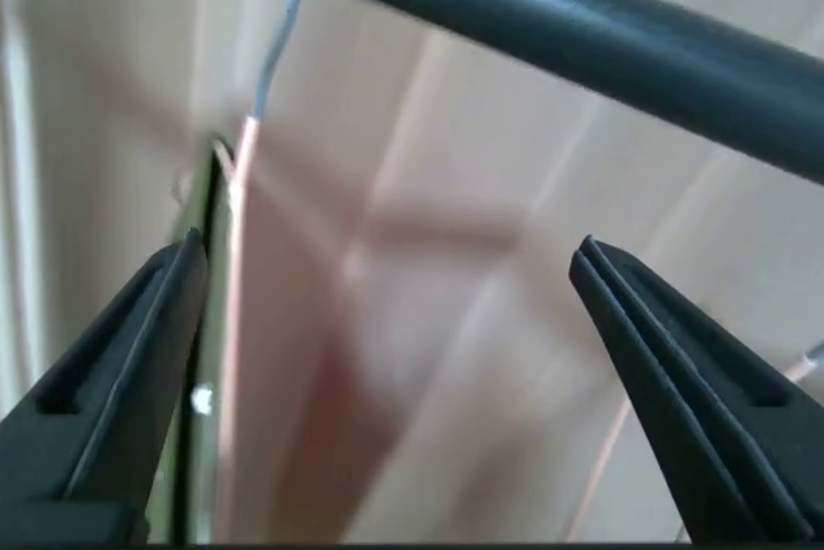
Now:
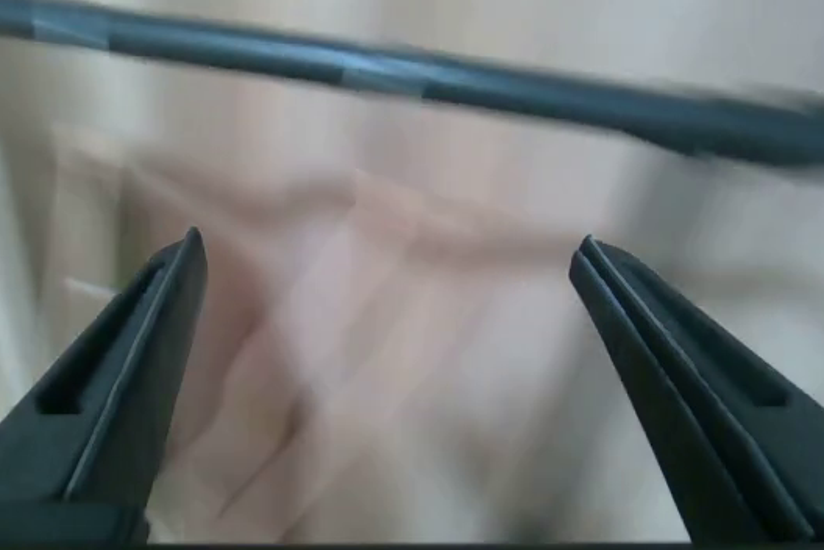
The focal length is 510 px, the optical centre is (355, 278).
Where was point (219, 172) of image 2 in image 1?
[339, 167]
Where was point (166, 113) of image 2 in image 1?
[292, 72]
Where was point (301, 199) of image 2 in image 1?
[438, 226]
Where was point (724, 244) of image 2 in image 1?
out of view
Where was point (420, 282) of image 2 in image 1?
[546, 356]
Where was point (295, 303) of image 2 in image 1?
[380, 342]
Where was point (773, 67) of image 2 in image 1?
out of view
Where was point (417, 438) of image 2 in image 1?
[469, 513]
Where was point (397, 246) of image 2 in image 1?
[535, 309]
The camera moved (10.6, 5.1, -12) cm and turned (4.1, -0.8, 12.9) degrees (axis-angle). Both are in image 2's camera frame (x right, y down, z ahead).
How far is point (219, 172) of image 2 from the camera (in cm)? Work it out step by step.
Same point in image 1: (339, 167)
Lens distortion: small
Without the rotation = (339, 167) rotated by (-4.1, 0.8, -12.9) degrees = (326, 210)
Shift in x = 326 - 219 = 107 px
Pixels from centre = 326 - 355 = -29 px
Depth = (focal length * move right - pixels from centre * move ahead) / shift = (510 * 10.6 - (-29) * (-12)) / 107 = (5406 - 348) / 107 = 5058 / 107 = 47.3 cm
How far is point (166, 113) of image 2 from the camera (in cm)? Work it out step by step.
Same point in image 1: (292, 72)
Lens distortion: small
Without the rotation = (292, 72) rotated by (-4.1, 0.8, -12.9) degrees = (261, 131)
Shift in x = 261 - 166 = 95 px
Pixels from centre = 261 - 355 = -94 px
Depth = (focal length * move right - pixels from centre * move ahead) / shift = (510 * 10.6 - (-94) * (-12)) / 95 = (5406 - 1128) / 95 = 4278 / 95 = 45.0 cm
